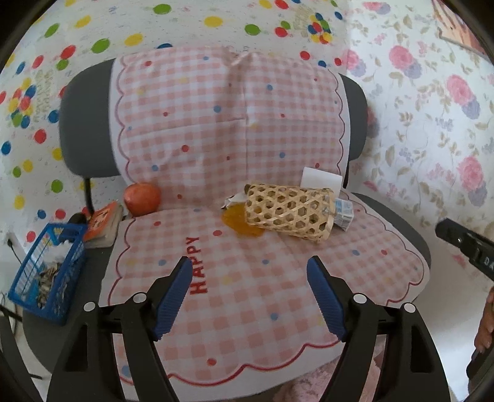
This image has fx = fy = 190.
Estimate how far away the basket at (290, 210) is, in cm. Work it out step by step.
Real size: about 13.4 cm
Edges: (244, 209), (334, 216)
Size in the image = sqrt((334 - 244)^2 + (216 - 209)^2) = 90 px
Depth = focal length * real size / size in the image = 190 * 13.4 / 90 = 28.3 cm
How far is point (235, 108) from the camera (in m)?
0.348
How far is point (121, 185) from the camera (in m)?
0.467
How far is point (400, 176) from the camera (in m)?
0.532
